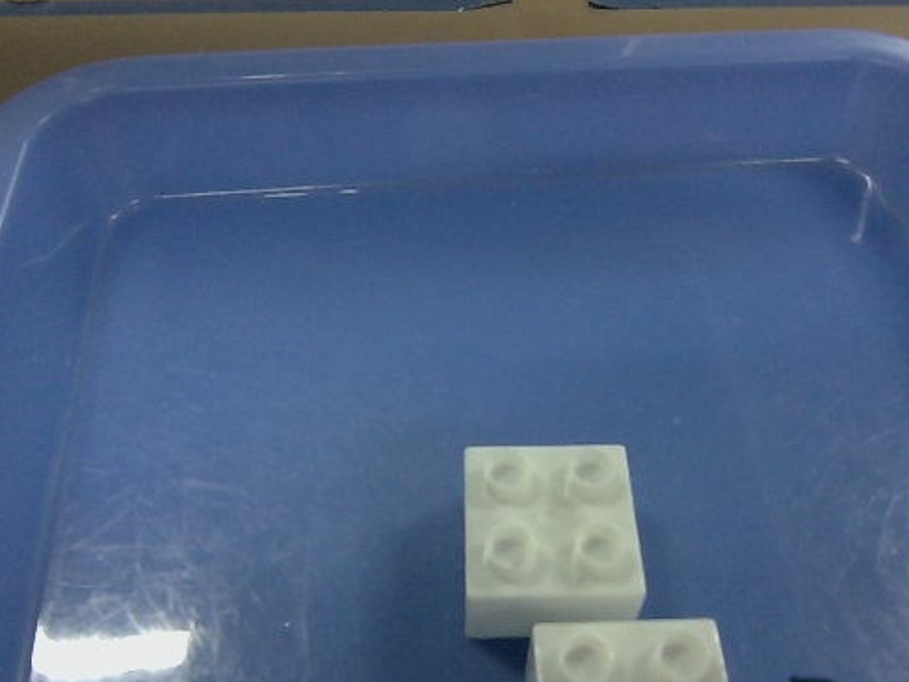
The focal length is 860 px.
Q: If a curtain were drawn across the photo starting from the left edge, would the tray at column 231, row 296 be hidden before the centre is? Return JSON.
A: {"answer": "yes"}
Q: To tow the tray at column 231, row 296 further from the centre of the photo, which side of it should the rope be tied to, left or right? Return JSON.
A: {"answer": "left"}
